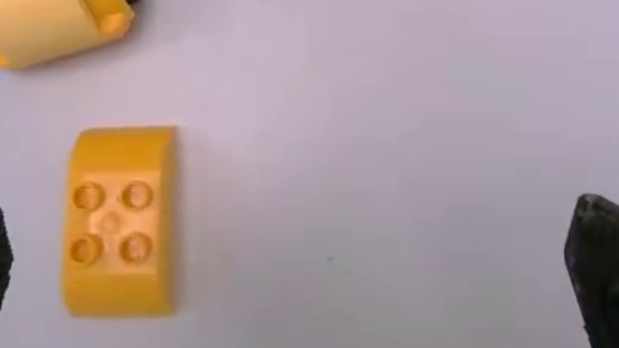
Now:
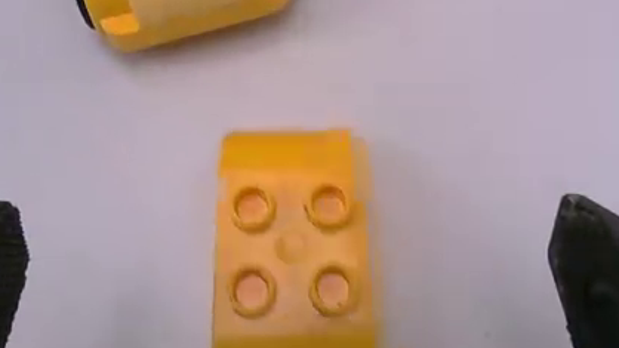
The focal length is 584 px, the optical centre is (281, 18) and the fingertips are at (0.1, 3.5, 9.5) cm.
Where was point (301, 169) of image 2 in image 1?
[120, 170]
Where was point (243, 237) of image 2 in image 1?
[82, 216]
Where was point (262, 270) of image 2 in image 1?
[92, 237]
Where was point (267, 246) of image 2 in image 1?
[96, 221]
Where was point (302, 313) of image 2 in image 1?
[116, 264]
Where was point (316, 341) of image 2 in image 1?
[123, 279]
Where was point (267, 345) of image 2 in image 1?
[94, 283]
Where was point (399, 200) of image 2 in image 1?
[206, 171]
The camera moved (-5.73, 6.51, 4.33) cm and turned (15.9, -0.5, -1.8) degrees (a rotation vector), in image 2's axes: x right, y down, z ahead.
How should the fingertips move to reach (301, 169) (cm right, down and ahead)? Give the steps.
Same point in image 1: (120, 170)
Lens distortion: small
With the camera's turn undone = (120, 170) rotated by (-15.9, 0.5, 1.8) degrees = (98, 355)
Parallax in x = 98 - 301 = -203 px
Pixels from centre = 98 - 281 = -183 px
Depth = (focal length · move right - pixels from centre · move ahead) / parallax = (584 · (-5.73) - (-183) · 4.33) / (-203) = (-3346.32 - (-792.39)) / (-203) = -2553.93 / (-203) = 12.6 cm
Right of the camera = (x - centre x) · depth / focal length = (301 - 281) · 12.6 / 584 = 0.4 cm
Down from the camera = (y - centre y) · depth / focal length = (169 - 18) · 12.6 / 584 = 3.3 cm
From the fingertips = (right, down, depth) - fingertips = (0.4, 3.3, 12.6) - (0.1, 3.5, 9.5) = (0.3, -0.2, 3.1) cm
Would the fingertips close on that exact spot? no
